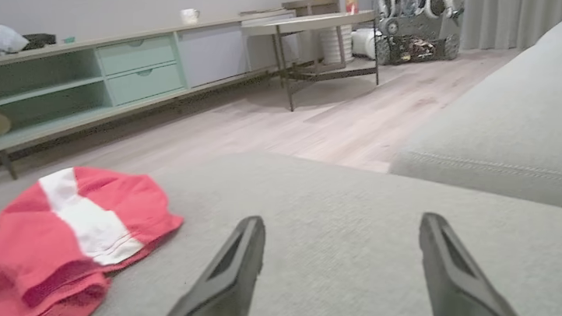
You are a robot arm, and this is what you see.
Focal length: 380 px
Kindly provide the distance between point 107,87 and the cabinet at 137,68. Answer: 19 centimeters
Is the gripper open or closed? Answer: The gripper is open.
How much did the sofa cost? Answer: I can't tell the sofa's price from the photo.
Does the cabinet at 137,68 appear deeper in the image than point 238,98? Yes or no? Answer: no
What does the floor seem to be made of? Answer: The floor seems to be made of light wood or a wood-look laminate.
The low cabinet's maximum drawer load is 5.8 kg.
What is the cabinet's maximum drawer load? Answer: 5.8 kg
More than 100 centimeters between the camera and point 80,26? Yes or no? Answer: yes
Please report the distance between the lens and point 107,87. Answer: 206 centimeters
